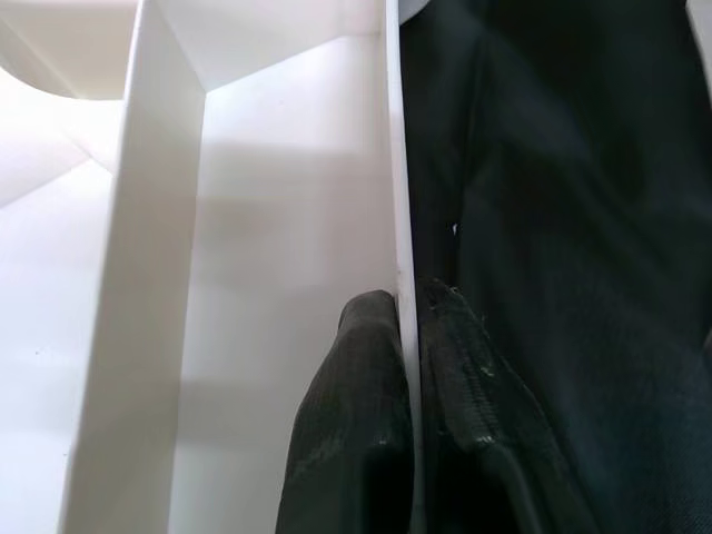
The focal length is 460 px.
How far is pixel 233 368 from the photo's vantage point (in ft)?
0.473

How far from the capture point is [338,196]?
0.153 meters

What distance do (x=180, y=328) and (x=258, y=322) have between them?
0.080ft

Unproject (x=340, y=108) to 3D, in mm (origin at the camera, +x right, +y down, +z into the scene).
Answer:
(-7, -60, 171)

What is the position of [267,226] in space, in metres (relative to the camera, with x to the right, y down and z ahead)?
(-0.031, -0.014, 0.155)

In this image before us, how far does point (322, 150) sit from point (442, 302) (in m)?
0.100

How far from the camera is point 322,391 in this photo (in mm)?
65

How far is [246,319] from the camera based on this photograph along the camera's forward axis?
0.482 feet

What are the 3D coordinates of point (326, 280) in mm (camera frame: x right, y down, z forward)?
(-10, 4, 140)

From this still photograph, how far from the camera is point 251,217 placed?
15.8 centimetres

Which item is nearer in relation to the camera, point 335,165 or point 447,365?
point 447,365

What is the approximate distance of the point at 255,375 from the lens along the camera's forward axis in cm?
14.3

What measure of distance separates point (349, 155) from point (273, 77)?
5.4 cm

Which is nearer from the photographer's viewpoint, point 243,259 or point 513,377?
point 513,377

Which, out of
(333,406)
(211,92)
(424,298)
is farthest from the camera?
(211,92)

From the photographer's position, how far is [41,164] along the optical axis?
199 mm

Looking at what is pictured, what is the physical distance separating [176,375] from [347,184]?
83 mm

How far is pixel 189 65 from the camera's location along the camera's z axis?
0.181 meters

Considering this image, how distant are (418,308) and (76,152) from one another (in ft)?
0.622

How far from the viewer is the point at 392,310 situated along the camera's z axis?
0.077 m

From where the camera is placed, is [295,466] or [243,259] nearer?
[295,466]

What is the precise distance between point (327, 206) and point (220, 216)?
0.130ft

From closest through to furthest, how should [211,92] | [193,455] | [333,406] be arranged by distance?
[333,406] < [193,455] < [211,92]
